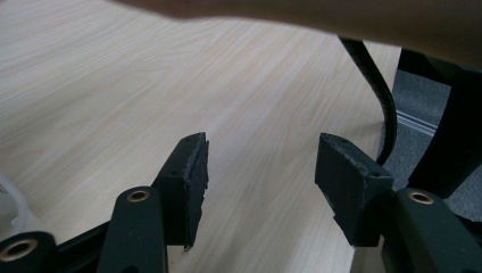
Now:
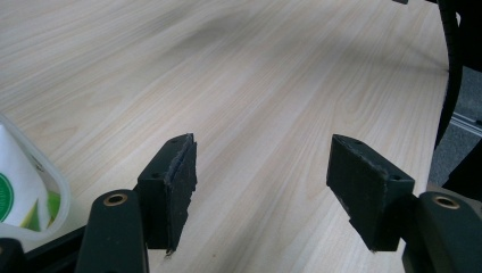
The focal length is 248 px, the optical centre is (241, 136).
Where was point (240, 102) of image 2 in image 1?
[202, 120]
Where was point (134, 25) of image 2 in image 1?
[104, 51]
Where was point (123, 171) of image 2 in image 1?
[87, 189]
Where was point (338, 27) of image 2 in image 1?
[295, 48]
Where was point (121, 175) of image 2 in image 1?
[85, 193]
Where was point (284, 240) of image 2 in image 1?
[239, 244]
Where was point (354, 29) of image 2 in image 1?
[310, 49]
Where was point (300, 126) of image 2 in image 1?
[257, 140]
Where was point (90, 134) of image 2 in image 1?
[56, 156]
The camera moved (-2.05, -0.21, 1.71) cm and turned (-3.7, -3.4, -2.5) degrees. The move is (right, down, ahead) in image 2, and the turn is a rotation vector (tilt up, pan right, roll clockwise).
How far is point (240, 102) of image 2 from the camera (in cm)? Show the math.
Match in image 1: (202, 120)
Lens distortion: small
Without the rotation = (202, 120) rotated by (3.7, 3.4, 2.5) degrees = (218, 103)
Shift in x = 218 − 240 = -22 px
Pixels from centre = 218 − 241 = -23 px
Depth = (focal length × move right − pixels from centre × move ahead) / shift = (248 × (-2.05) − (-23) × 1.71) / (-22) = (-508.4 − (-39.33)) / (-22) = -469.07 / (-22) = 21.3 cm
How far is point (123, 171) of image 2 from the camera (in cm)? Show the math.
Match in image 1: (87, 189)
Lens distortion: small
Without the rotation = (87, 189) rotated by (3.7, 3.4, 2.5) degrees = (106, 165)
Shift in x = 106 − 123 = -17 px
Pixels from centre = 106 − 241 = -135 px
Depth = (focal length × move right − pixels from centre × move ahead) / shift = (248 × (-2.05) − (-135) × 1.71) / (-17) = (-508.4 − (-230.85)) / (-17) = -277.55 / (-17) = 16.3 cm
